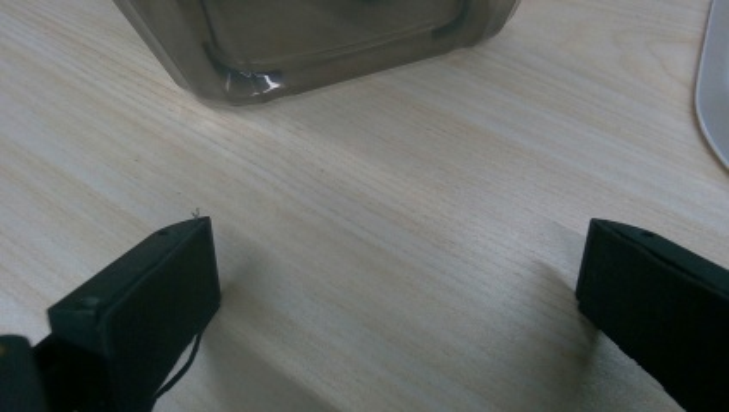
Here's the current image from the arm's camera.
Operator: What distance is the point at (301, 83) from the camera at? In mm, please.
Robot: Its depth is about 128 millimetres.
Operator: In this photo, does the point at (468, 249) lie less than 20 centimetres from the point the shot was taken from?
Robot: Yes.
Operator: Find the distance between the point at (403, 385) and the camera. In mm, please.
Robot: 87 millimetres, roughly.
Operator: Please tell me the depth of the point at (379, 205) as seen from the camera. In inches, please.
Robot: Roughly 4 inches.
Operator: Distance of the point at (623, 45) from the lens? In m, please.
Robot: The depth is 0.14 metres.
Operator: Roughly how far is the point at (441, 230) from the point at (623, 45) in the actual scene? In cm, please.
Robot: I get 11 centimetres.
